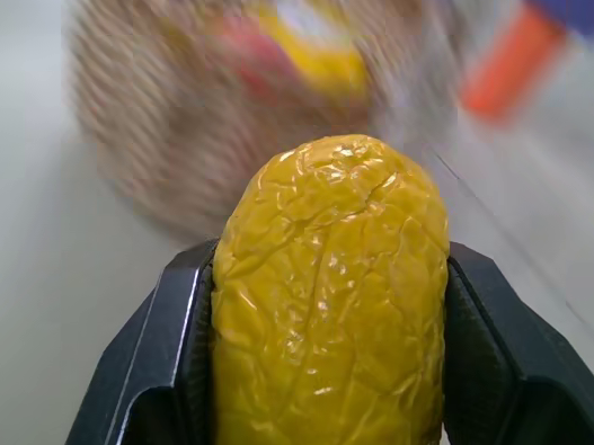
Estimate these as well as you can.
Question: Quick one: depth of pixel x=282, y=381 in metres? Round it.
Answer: 0.06 m

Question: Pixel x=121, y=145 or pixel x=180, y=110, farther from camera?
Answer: pixel x=121, y=145

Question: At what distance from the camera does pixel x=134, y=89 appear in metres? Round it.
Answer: 0.16 m

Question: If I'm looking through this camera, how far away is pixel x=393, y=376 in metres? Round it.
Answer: 0.06 m

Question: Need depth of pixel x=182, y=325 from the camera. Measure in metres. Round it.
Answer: 0.06 m

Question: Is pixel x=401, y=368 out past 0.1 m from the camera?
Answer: no

